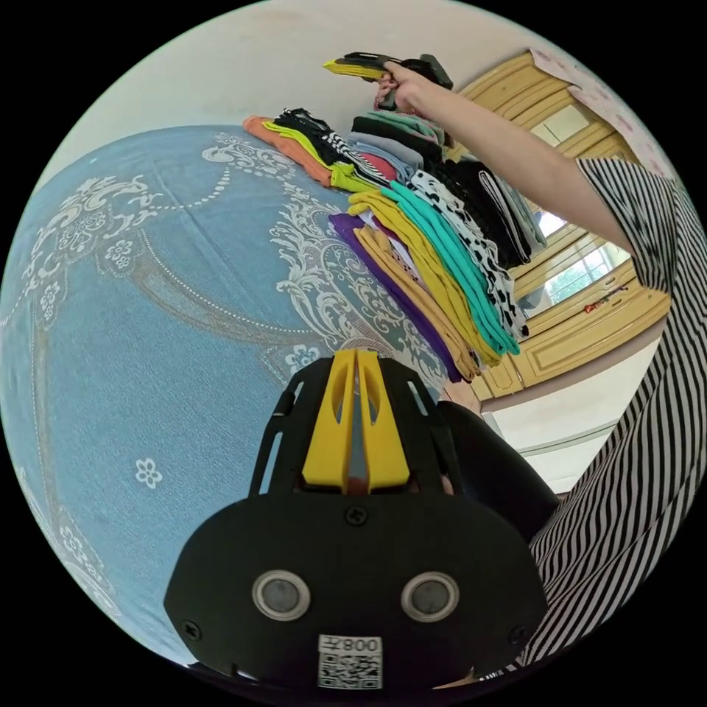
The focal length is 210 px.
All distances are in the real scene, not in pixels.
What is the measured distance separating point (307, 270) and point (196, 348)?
0.661 ft

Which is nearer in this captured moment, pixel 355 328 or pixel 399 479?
pixel 399 479

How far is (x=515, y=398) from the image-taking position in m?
1.643

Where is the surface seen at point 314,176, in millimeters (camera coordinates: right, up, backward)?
(-119, 517, -439)

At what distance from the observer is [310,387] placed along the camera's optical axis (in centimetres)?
9.5

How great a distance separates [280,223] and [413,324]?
1.043 ft

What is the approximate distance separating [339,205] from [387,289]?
0.286 meters

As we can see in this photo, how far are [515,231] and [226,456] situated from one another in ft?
3.284

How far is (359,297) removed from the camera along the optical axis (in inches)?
13.52

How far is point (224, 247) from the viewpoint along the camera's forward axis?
0.235 meters

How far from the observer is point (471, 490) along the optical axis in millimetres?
265

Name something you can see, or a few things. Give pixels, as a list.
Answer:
- blue bedspread (147, 309)

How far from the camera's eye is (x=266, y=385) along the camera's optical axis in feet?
0.681

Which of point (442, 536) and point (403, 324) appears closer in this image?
point (442, 536)

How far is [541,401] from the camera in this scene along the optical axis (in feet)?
4.640

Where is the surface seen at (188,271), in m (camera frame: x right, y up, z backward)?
(-0.211, 0.112, -0.195)

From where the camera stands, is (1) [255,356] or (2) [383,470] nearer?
(2) [383,470]

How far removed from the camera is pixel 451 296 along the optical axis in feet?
1.187
